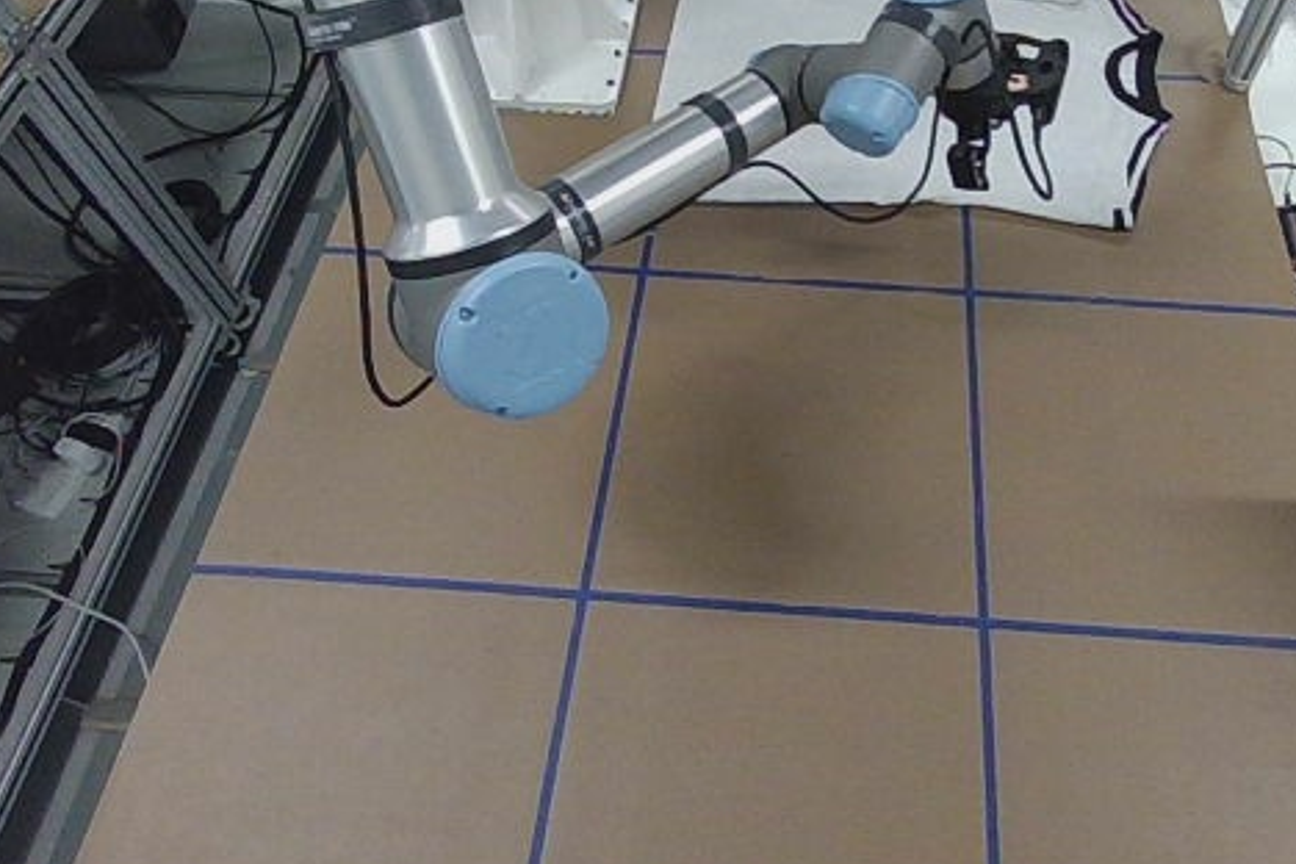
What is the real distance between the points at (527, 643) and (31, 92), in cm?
124.3
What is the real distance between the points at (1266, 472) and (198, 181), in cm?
222.3
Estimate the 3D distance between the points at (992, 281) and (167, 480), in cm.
167.4
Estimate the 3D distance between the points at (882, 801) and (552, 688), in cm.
32.4
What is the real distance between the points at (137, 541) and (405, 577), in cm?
120.4
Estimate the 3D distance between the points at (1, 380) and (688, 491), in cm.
168.0
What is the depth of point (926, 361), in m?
1.183
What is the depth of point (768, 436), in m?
1.125
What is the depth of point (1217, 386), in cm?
116.3
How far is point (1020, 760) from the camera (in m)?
0.936
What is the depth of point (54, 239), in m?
2.197
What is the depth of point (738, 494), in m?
1.087
